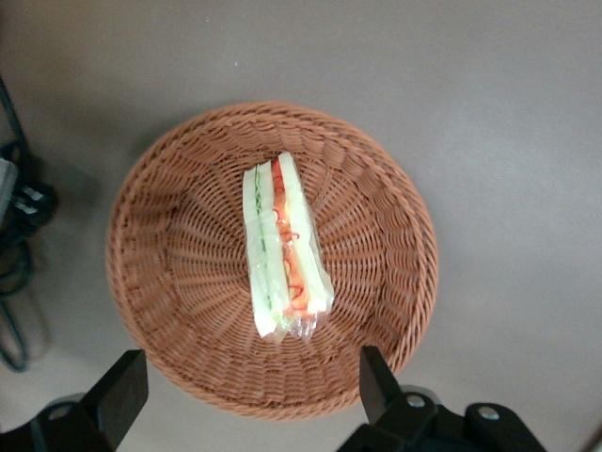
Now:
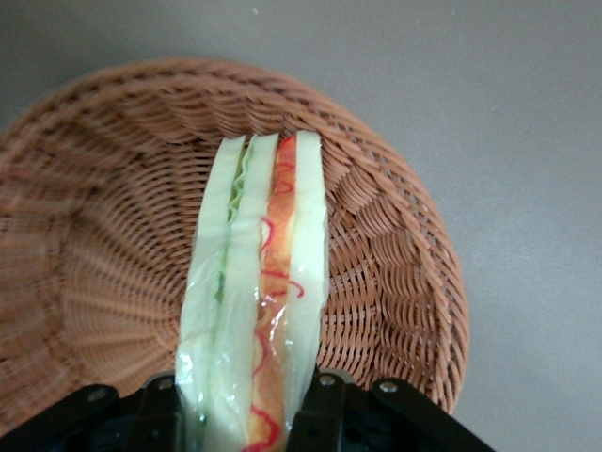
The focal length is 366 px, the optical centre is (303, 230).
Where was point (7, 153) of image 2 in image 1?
[127, 200]
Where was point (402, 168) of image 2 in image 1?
[352, 130]
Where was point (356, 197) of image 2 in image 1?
[335, 157]
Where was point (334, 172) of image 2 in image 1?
[316, 147]
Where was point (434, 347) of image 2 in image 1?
[412, 234]
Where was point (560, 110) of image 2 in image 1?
[453, 55]
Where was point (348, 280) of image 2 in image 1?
[350, 213]
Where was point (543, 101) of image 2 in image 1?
[439, 53]
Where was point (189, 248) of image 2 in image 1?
[244, 226]
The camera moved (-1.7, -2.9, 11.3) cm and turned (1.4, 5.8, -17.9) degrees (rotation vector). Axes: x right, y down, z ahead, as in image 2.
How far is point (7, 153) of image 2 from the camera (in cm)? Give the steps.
Same point in image 1: (127, 200)
Lens distortion: small
With the camera's turn undone = (127, 200) rotated by (-1.4, -5.8, 17.9) degrees = (98, 146)
Disparity in x = 98 − 7 = 91 px
Pixels from centre = 98 − 303 = -205 px
Depth = (focal length × move right − pixels from centre × move ahead) / disparity = (366 × (-1.7) − (-205) × 11.3) / 91 = (-622.2 − (-2316.5)) / 91 = 1694.3 / 91 = 18.6 cm
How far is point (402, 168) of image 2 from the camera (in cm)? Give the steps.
Same point in image 1: (352, 130)
Lens distortion: small
With the camera's turn undone = (352, 130) rotated by (-1.4, -5.8, 17.9) degrees = (341, 154)
Disparity in x = 341 − 402 = -61 px
Pixels from centre = 341 − 303 = 38 px
Depth = (focal length × move right − pixels from centre × move ahead) / disparity = (366 × (-1.7) − 38 × 11.3) / (-61) = (-622.2 − 429.4) / (-61) = -1051.6 / (-61) = 17.2 cm
